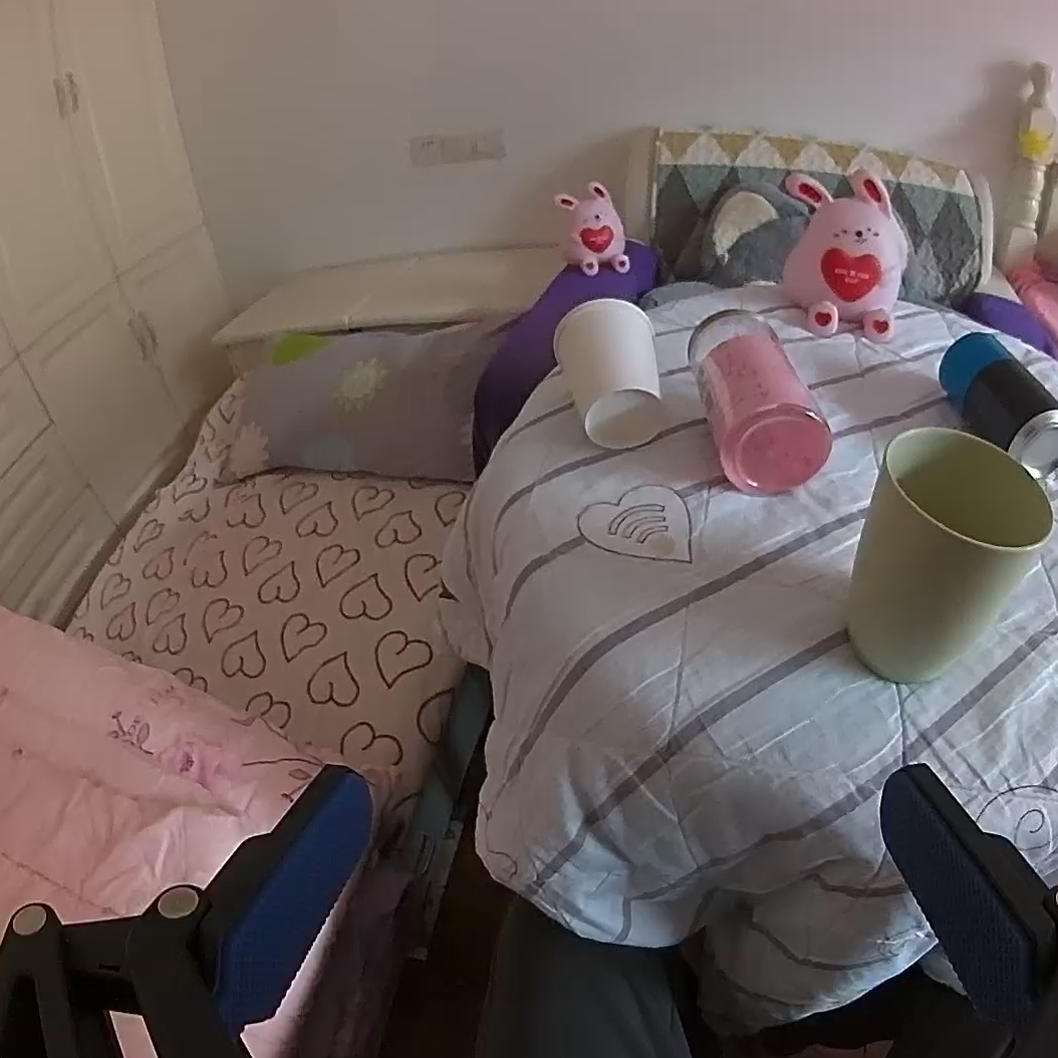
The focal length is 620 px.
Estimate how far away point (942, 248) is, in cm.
95.7
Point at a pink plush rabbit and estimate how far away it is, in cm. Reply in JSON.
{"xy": [847, 260], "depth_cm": 48.0}
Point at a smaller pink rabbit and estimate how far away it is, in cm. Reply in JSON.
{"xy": [593, 228], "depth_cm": 93.7}
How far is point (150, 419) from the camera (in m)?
1.428
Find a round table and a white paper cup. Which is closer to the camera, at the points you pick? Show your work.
Round table: pixel (736, 733), depth: about 27.1 cm
White paper cup: pixel (610, 374), depth: about 37.1 cm
Depths: 27.1 < 37.1
Answer: round table
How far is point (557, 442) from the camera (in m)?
0.410
